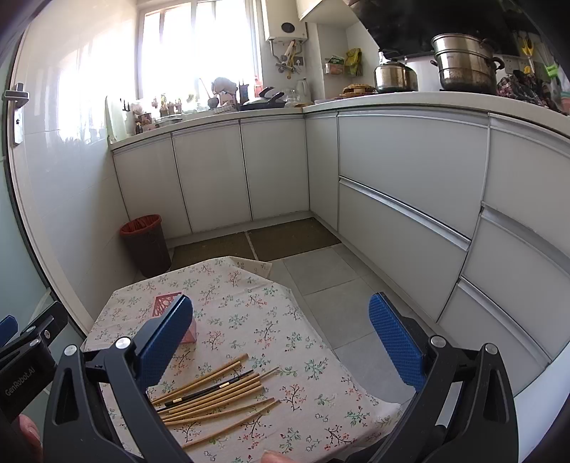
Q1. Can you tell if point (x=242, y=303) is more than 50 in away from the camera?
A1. Nope.

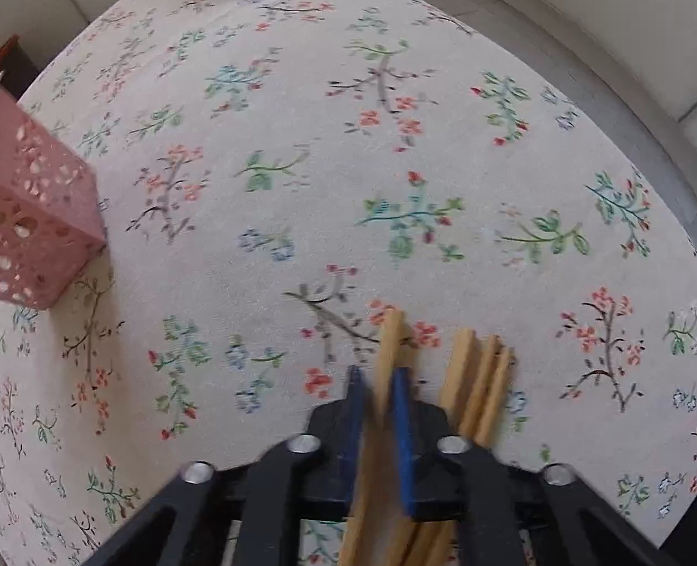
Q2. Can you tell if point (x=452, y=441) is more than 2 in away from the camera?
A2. Yep.

